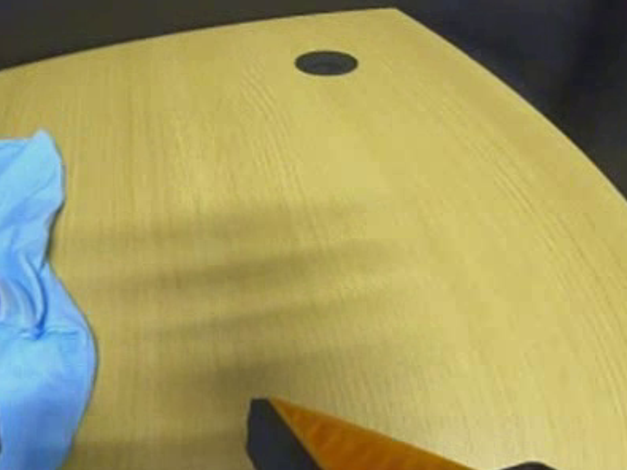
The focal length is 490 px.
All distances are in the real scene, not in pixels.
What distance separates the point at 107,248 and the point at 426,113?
0.295m

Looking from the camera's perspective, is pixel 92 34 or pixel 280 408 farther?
pixel 92 34

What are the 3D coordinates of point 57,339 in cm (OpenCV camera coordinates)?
(-13.5, 6.6, 22.8)

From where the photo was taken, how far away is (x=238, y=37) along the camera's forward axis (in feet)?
1.595

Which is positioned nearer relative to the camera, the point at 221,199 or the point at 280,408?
the point at 280,408

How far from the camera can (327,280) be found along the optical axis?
0.276m

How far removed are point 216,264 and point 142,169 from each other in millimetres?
112

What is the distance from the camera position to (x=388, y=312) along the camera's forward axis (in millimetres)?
265

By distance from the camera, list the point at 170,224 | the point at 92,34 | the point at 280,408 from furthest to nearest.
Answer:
the point at 92,34
the point at 170,224
the point at 280,408

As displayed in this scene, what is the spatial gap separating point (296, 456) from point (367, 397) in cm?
12.5

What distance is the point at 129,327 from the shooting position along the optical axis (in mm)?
242

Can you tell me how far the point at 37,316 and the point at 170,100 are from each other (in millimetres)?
249

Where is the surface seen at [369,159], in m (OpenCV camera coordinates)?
(0.045, -0.061, 0.352)

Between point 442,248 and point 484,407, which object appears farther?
point 442,248

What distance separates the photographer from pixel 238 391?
226 millimetres

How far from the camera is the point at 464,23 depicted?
1.906 feet

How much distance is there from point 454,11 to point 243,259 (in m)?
0.528

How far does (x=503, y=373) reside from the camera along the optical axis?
0.793ft

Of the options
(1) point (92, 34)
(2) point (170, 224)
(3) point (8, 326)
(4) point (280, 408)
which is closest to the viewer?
(4) point (280, 408)

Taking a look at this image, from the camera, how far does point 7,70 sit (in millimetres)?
437

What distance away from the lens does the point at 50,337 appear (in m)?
0.227

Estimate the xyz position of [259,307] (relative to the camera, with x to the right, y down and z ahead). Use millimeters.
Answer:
(-29, 44, 261)

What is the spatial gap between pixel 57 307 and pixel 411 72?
1.319 feet
